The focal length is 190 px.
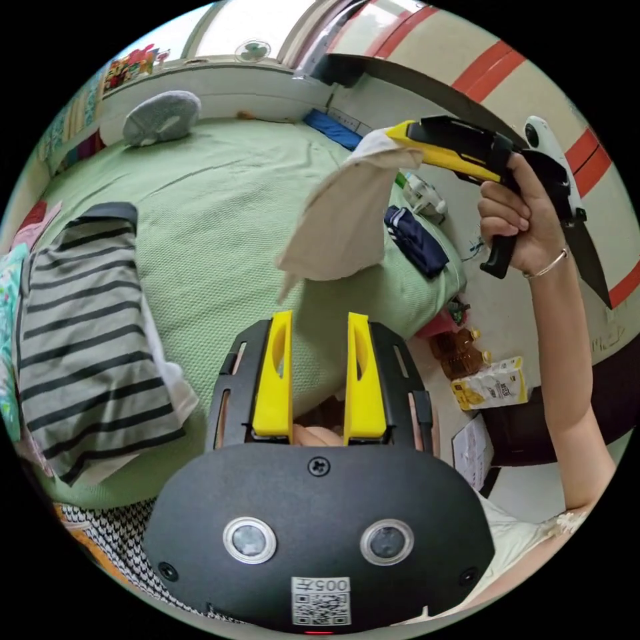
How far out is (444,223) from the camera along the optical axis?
93.1 centimetres

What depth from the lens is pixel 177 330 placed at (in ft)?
0.91

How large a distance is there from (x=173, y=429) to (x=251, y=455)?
0.753 feet

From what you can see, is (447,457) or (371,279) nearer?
(371,279)

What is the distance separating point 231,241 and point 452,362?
1452mm

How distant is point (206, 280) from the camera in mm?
322

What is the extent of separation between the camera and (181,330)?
0.919ft

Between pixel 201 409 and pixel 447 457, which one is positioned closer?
pixel 201 409

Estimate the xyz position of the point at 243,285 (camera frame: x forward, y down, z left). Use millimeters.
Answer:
(352, -83, 161)

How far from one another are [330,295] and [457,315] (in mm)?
975

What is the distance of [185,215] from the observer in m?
0.34

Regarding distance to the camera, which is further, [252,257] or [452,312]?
[452,312]

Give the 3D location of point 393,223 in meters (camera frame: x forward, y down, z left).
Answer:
(0.586, -0.366, -0.248)

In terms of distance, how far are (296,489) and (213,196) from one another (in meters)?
0.60

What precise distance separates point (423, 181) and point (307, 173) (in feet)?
1.99

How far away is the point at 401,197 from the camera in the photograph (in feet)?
2.67

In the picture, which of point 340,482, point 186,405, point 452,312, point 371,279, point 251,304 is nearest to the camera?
point 340,482

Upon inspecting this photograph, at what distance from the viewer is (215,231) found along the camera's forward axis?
14.22 inches

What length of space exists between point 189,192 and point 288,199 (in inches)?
11.70

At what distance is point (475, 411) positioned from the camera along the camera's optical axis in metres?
1.24

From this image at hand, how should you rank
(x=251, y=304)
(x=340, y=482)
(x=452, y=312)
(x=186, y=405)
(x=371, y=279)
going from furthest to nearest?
(x=452, y=312), (x=371, y=279), (x=251, y=304), (x=186, y=405), (x=340, y=482)

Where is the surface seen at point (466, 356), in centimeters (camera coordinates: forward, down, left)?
(105.2, 20.5, -97.4)

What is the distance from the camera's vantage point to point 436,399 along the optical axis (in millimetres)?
1113
